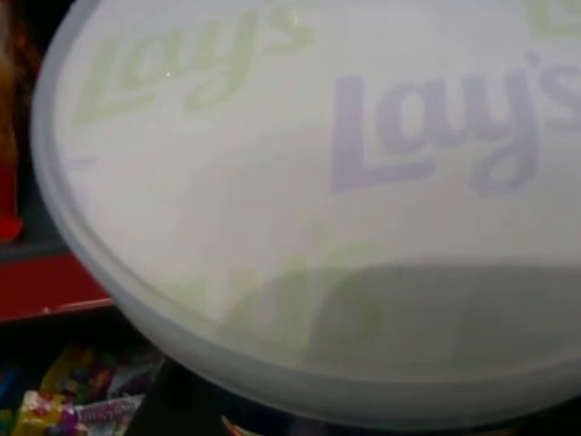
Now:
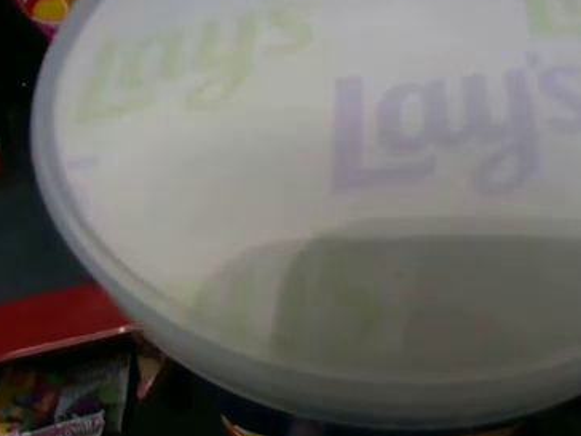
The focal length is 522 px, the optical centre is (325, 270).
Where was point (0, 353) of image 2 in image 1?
[61, 304]
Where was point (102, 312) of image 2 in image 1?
hidden
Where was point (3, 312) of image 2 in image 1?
[70, 261]
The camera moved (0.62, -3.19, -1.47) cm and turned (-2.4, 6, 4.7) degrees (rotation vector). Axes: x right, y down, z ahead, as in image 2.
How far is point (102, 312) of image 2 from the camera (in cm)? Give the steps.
Match in image 1: hidden, so can't triangulate
Estimated depth ~ 33.8 cm
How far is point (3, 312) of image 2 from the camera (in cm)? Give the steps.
Match in image 1: (70, 261)
Lens distortion: small
Without the rotation = (70, 261) rotated by (2.4, -6, -4.7) degrees = (-3, 262)
Parallax in y = 262 - 312 = -50 px
Pixels from centre = 262 - 270 = -8 px
Depth = (focal length * move down - pixels from centre * move ahead) / parallax = (522 * (-3.19) - (-8) * (-1.47)) / (-50) = (-1665.18 - 11.76) / (-50) = -1676.94 / (-50) = 33.5 cm
